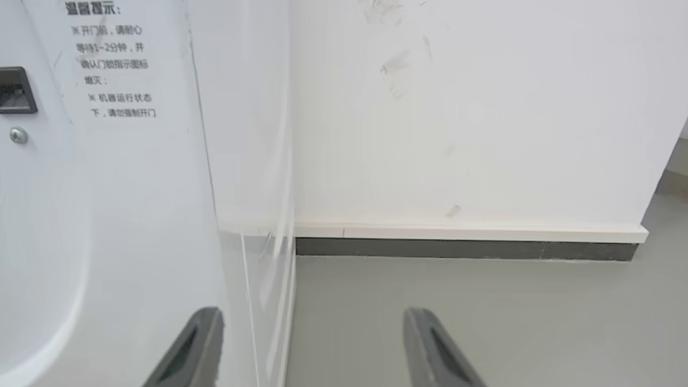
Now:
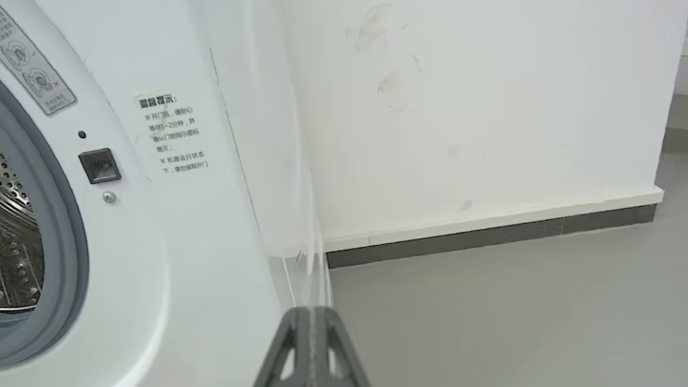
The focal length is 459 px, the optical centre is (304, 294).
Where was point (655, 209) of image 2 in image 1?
[635, 248]
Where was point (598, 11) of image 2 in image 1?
[626, 30]
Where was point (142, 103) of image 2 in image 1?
[69, 8]
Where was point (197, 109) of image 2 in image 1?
[148, 30]
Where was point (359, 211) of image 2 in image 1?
[339, 198]
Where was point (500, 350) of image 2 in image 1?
hidden
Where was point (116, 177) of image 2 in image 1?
[30, 110]
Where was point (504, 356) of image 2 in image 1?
hidden
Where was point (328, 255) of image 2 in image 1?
[297, 240]
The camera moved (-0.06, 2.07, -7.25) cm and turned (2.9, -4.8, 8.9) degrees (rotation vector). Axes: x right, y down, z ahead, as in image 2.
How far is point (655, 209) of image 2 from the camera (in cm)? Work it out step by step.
Same point in image 1: (635, 248)
Lens distortion: too large to triangulate
Depth ≈ 92.5 cm
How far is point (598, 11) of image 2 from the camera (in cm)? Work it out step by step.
Same point in image 1: (626, 30)
Lens distortion: too large to triangulate
Depth ≈ 73.9 cm
